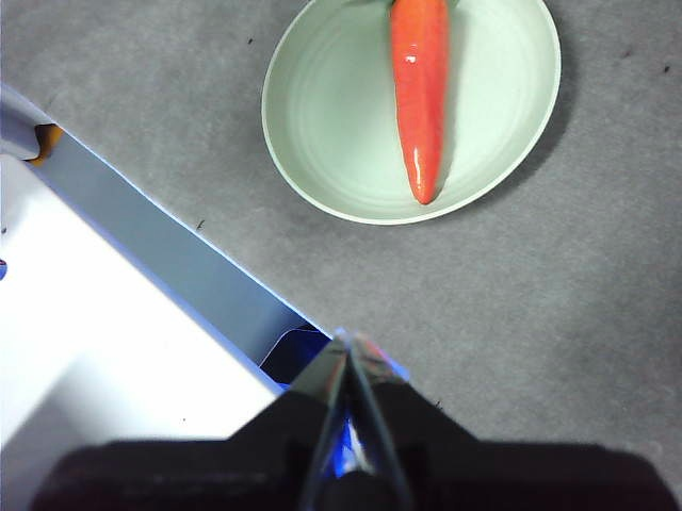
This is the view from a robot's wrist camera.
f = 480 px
Between the point at x=278, y=326 and the point at x=306, y=275, the nearer to the camera turns out to be the point at x=306, y=275.
Between the point at x=337, y=324 and the point at x=652, y=409, the more distant from the lens is the point at x=337, y=324.
The point at x=88, y=384 is at a depth of 37 cm.
